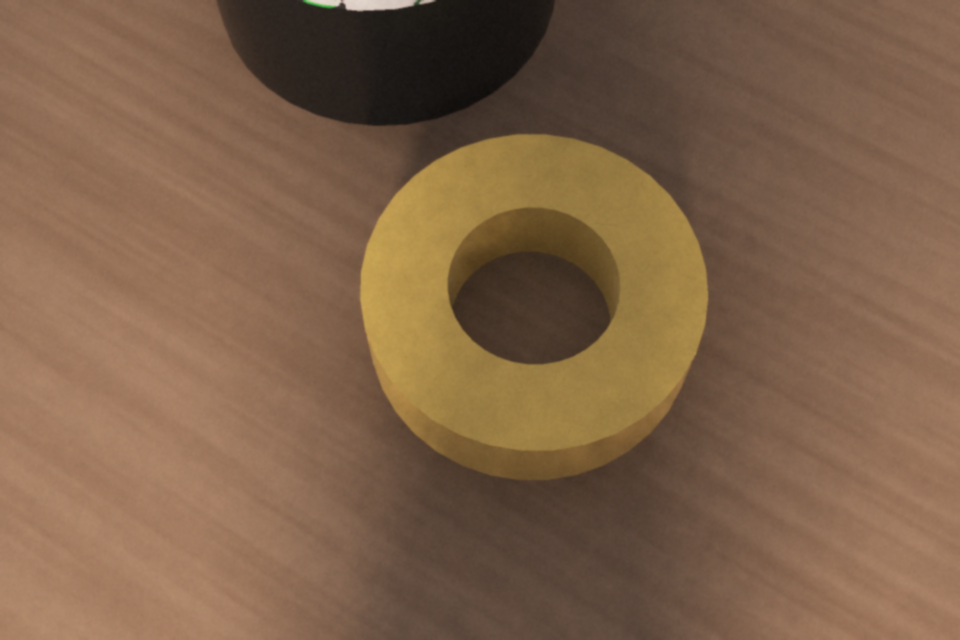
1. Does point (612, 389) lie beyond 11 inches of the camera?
no
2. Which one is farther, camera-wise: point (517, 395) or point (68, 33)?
point (68, 33)
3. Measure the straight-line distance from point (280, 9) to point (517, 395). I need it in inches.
about 3.4 inches
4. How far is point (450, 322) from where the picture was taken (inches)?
about 8.9 inches
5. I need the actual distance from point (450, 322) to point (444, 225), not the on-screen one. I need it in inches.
about 0.8 inches
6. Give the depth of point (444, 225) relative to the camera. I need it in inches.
about 9.2 inches
